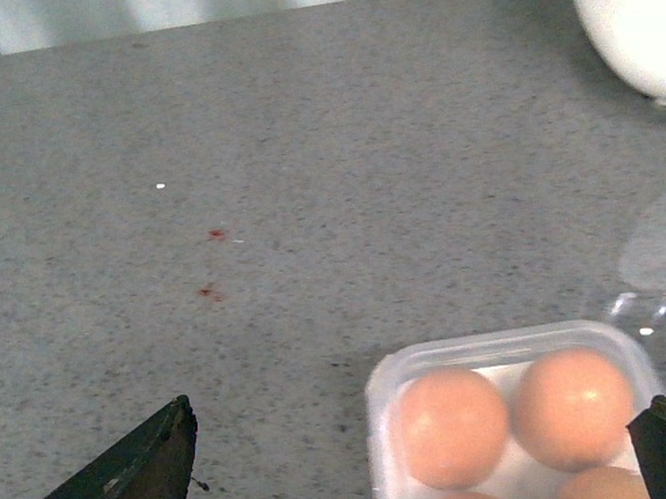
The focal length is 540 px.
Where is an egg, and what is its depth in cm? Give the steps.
Position in the image: (573, 403)
Endpoints: (573, 349), (573, 471)
Size in the image = 471 - 349 = 122 px
Physical size ≈ 4.0 cm
Depth = focal length · physical size / size in the image = 540 · 4.0 / 122 = 17.7 cm
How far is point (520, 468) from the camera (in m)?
0.181
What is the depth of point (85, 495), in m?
0.072
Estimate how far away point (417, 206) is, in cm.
32.5
